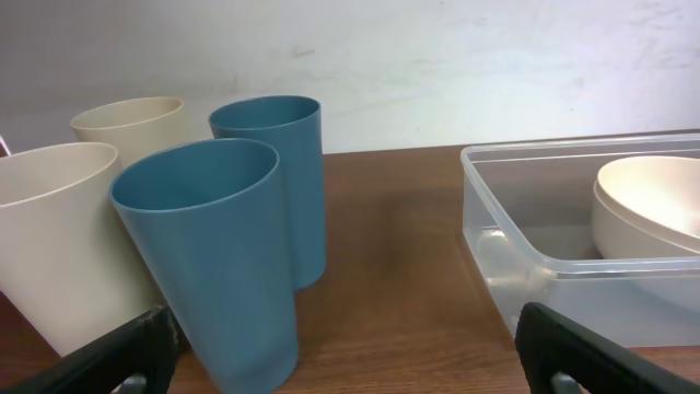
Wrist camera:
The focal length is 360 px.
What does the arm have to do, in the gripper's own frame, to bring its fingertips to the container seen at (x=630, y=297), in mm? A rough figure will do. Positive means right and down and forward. (184, 88, 108)
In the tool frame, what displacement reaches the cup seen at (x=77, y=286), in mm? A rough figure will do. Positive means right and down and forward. (-177, 79, 108)
